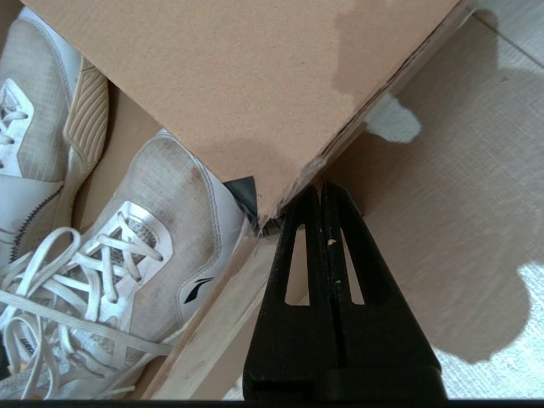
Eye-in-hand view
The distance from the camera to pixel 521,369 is 174 millimetres.
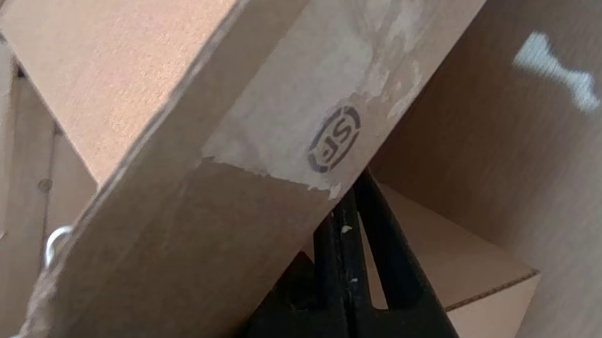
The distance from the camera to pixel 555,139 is 196 millimetres.
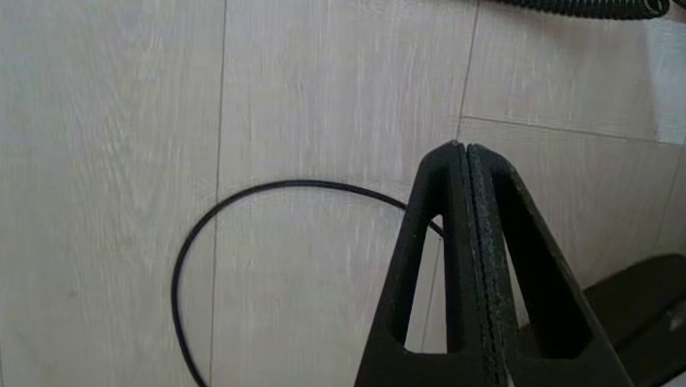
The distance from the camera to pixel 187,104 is 552 millimetres.
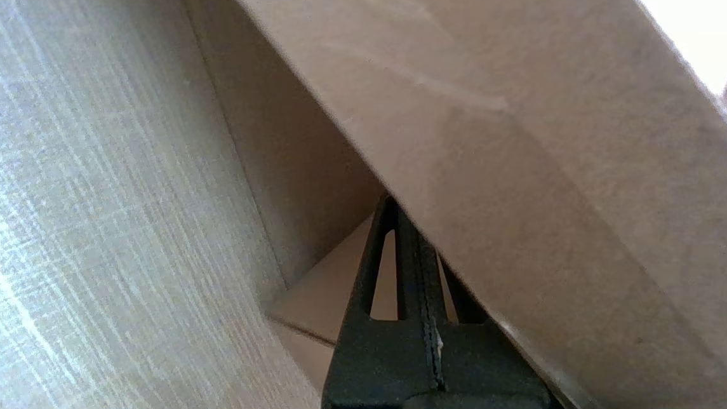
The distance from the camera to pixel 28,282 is 132 millimetres.
